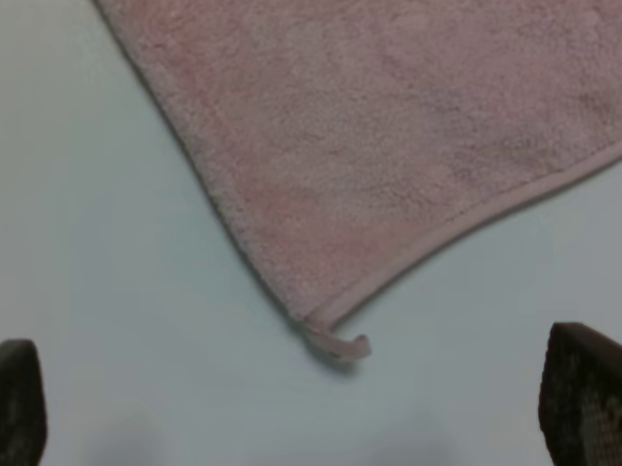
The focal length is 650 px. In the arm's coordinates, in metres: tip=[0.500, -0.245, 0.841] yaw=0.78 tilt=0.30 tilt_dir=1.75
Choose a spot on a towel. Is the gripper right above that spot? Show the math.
Towel: pixel (367, 101)
Where the gripper would land: (234, 259)
Offset right in the picture ≈ 0.041 m
Offset up in the picture ≈ 0.053 m
Picture right, in the arm's axes = (cos(yaw), sin(yaw)) = (cos(0.78), sin(0.78)) = (0.711, 0.703)
Picture up, in the arm's axes = (-sin(yaw), cos(yaw)) = (-0.703, 0.711)
Move = offset right × picture right + offset up × picture up = 0.041 × (0.711, 0.703) + 0.053 × (-0.703, 0.711) = (-0.008, 0.067) m
Target = tip + move = (0.500, -0.245) + (-0.008, 0.067) = (0.492, -0.178) m
Length of the move = √((-0.008)² + 0.067²) = 0.067 m
Lined up (within 0.02 m)? 0.067 ≥ 0.02, so no
